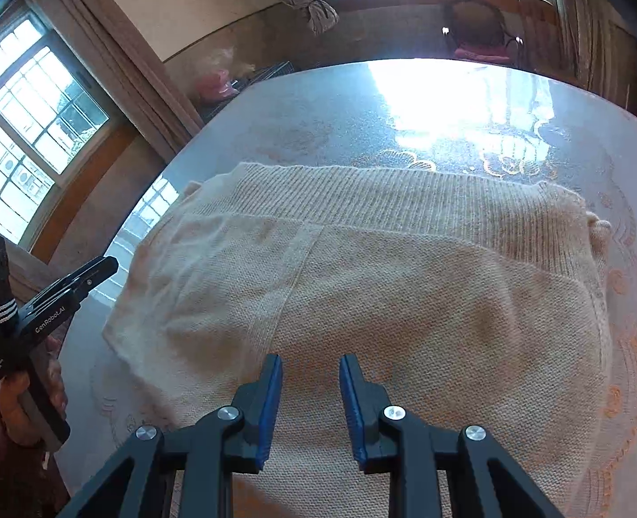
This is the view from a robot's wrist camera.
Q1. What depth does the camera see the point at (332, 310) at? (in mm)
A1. About 154 mm

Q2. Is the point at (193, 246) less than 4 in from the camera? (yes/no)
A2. No

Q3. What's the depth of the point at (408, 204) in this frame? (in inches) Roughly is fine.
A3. About 7 in

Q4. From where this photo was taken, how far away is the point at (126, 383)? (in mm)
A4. About 213 mm

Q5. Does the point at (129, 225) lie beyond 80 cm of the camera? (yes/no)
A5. No

